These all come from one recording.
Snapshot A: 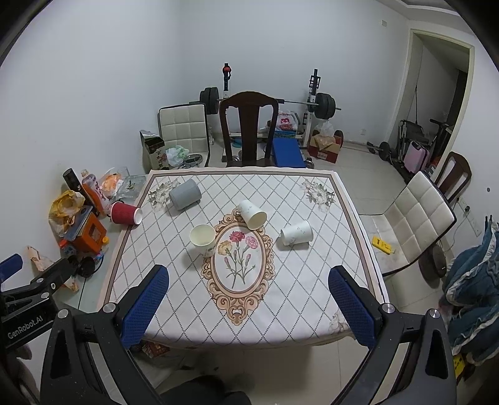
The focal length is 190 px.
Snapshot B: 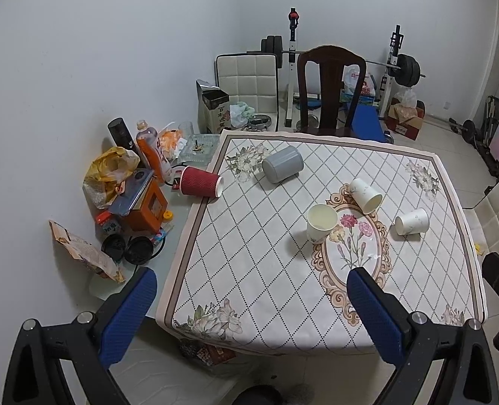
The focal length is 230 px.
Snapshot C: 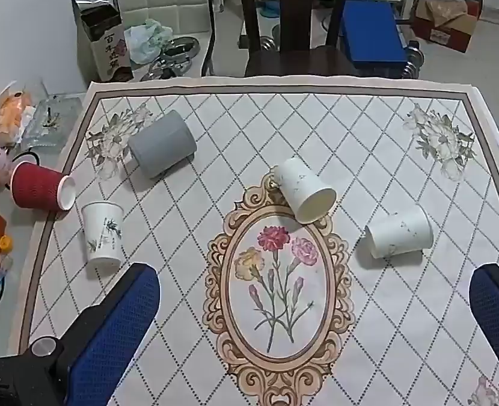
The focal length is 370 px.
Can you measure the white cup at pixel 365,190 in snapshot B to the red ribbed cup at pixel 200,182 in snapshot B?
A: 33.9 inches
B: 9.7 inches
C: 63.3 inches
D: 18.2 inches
D: 18.2 inches
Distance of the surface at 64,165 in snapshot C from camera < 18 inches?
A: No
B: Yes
A: No
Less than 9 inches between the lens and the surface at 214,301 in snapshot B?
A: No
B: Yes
A: No
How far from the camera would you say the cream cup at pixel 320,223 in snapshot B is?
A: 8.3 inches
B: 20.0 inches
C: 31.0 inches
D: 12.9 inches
B: 20.0 inches
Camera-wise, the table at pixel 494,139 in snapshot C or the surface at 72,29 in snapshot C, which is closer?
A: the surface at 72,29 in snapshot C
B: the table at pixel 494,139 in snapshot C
B: the table at pixel 494,139 in snapshot C
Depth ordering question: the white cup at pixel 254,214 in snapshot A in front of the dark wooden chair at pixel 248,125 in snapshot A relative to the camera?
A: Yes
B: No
A: Yes
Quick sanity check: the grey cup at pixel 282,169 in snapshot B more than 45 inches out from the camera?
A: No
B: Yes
A: No
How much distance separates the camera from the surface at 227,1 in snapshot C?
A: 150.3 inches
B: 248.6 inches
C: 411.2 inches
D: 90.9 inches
D: 90.9 inches
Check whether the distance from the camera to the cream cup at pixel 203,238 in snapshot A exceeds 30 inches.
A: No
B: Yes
A: No
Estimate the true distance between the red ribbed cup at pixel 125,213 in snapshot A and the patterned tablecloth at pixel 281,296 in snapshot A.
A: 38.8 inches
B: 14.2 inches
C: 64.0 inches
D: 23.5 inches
D: 23.5 inches
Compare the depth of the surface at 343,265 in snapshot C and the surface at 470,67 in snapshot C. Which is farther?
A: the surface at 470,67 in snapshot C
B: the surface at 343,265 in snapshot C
A: the surface at 470,67 in snapshot C
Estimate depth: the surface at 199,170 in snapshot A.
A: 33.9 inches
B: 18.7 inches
A: 33.9 inches
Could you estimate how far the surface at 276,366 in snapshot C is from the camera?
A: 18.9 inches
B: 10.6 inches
A: 18.9 inches
